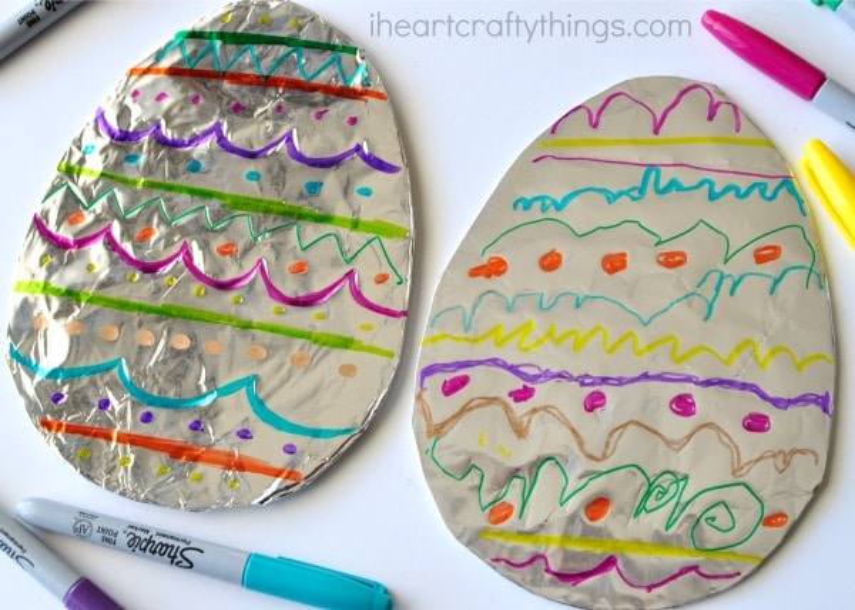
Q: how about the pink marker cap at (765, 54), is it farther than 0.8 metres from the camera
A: no
